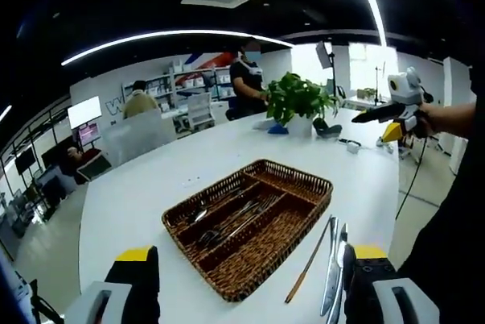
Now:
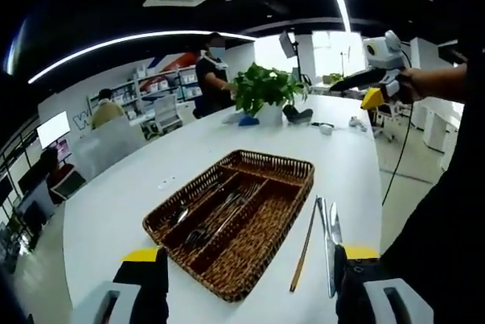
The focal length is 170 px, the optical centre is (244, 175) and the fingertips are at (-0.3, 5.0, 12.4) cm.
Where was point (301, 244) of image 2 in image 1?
[305, 260]
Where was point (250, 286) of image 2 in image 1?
[249, 291]
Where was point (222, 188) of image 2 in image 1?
[242, 194]
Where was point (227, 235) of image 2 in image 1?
[238, 240]
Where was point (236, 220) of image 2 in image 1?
[250, 228]
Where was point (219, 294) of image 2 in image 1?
[219, 293]
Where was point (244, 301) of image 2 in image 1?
[241, 303]
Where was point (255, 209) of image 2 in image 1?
[269, 220]
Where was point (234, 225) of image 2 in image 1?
[246, 232]
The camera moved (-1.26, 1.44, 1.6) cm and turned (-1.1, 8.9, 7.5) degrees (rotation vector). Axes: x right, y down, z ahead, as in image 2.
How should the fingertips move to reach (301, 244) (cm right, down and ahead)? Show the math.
Same point in image 1: (305, 260)
Lens distortion: too large to triangulate
Depth ≈ 27.6 cm
Right of the camera ≈ 10.2 cm
Down from the camera ≈ 12.4 cm
Offset = (right, down, depth) − fingertips = (10.2, 12.4, 27.6) − (-0.3, 5.0, 12.4) = (10.5, 7.4, 15.2) cm
Is that point where the fingertips would close? no
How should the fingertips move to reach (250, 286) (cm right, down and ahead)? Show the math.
Same point in image 1: (249, 291)
Lens distortion: too large to triangulate
Depth ≈ 21.3 cm
Right of the camera ≈ 0.9 cm
Down from the camera ≈ 16.4 cm
Offset = (right, down, depth) − fingertips = (0.9, 16.4, 21.3) − (-0.3, 5.0, 12.4) = (1.2, 11.4, 8.9) cm
Is that point where the fingertips would close? no
